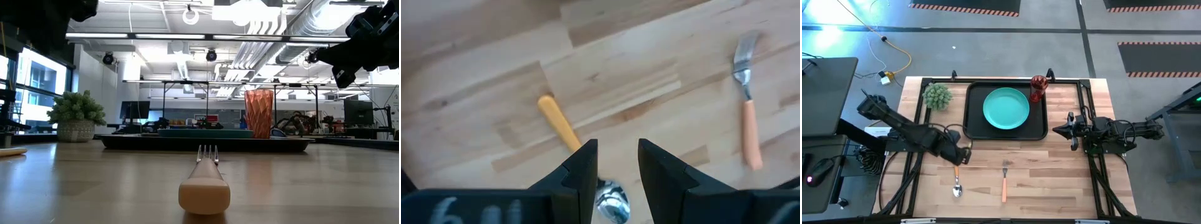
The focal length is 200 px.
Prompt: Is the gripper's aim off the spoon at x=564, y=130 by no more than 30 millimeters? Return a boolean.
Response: False

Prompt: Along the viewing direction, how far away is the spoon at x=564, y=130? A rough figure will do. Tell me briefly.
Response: The estimated depth of the spoon at x=564, y=130 from the camera is 240 millimeters.

